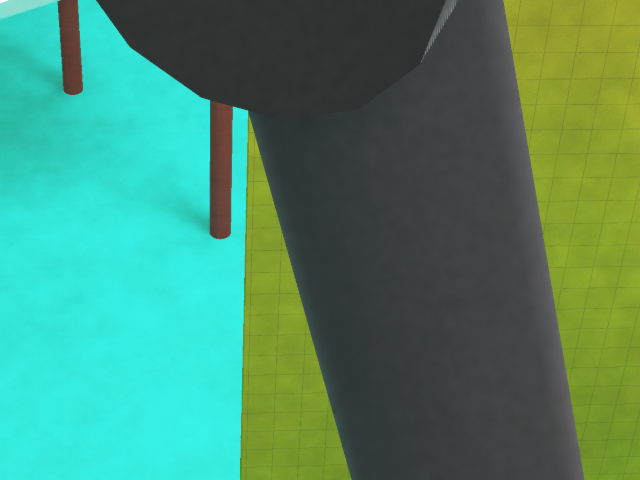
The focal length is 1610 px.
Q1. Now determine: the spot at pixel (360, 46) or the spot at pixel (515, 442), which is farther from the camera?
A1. It's the spot at pixel (515, 442).

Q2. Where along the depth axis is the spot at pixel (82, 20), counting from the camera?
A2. That's 245.2 cm.

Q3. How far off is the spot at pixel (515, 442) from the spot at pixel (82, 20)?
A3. approx 202.9 cm

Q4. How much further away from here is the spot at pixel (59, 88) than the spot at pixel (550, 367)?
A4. Around 180.3 cm, I think.

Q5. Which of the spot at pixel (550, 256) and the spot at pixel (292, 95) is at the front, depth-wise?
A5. Going with the spot at pixel (292, 95).

